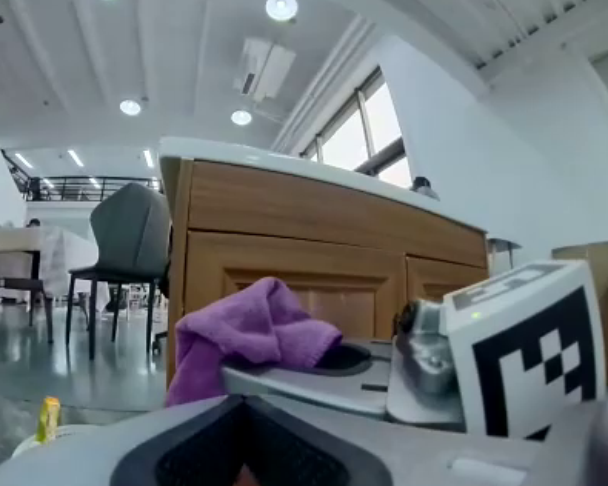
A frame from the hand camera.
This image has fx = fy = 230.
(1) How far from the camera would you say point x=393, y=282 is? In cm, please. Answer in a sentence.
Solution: In camera coordinates, point x=393, y=282 has a depth of 30.2 cm.
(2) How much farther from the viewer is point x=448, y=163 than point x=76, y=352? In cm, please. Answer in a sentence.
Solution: The front-to-back separation from point x=76, y=352 back to point x=448, y=163 is 194.4 cm.
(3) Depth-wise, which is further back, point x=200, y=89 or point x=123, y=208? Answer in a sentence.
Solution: Given point x=200, y=89 and point x=123, y=208, the farther one from the lens is point x=200, y=89.
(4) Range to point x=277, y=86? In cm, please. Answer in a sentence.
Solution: The camera's distance to point x=277, y=86 comes out to 480.7 cm.
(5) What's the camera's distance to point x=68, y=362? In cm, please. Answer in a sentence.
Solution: In this image, the depth of point x=68, y=362 is roughly 54.9 cm.
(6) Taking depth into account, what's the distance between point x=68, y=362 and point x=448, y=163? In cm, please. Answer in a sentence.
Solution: Point x=448, y=163 lies at a distance from point x=68, y=362 of about 361.3 cm.
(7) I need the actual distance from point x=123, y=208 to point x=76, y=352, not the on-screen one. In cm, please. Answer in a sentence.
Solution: The vector from point x=123, y=208 to point x=76, y=352 has a length of 74.8 cm.
